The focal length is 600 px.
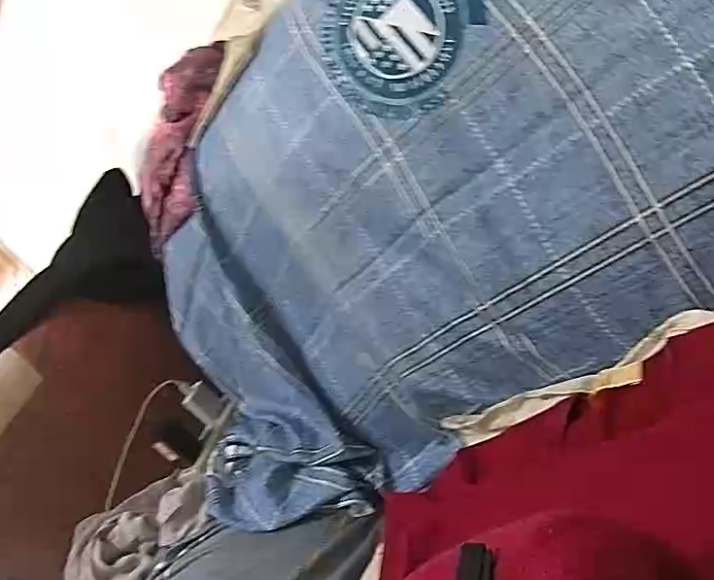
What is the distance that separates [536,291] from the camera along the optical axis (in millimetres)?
433

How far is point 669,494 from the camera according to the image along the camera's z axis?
24.0cm

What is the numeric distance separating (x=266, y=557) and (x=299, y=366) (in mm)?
212

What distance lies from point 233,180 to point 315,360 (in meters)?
0.222

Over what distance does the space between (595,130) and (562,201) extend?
57 mm

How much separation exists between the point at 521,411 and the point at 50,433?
0.681 m

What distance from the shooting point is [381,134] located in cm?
49.3

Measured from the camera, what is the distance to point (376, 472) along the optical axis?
25.04 inches

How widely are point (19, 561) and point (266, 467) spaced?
42.2cm

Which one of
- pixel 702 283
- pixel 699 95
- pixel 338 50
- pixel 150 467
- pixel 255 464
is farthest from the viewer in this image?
pixel 150 467

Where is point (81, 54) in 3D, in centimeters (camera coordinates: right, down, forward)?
(-57.4, -48.3, 104.8)

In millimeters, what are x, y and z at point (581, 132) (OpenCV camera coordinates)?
(145, -112, 377)

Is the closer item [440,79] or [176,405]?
[440,79]

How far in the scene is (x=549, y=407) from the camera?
1.480 feet

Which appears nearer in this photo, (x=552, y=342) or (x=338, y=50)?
(x=552, y=342)

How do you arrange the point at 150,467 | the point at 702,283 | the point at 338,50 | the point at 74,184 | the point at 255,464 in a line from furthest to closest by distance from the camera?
the point at 74,184 → the point at 150,467 → the point at 255,464 → the point at 338,50 → the point at 702,283

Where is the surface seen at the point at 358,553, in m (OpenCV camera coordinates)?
(-0.006, 0.273, 0.588)

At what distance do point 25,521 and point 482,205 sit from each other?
2.430ft

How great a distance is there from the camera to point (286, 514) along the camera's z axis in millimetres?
625

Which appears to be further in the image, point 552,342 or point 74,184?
point 74,184

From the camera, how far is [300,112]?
1.808 feet

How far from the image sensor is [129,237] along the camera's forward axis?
0.934 meters

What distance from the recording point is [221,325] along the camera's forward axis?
74.3cm
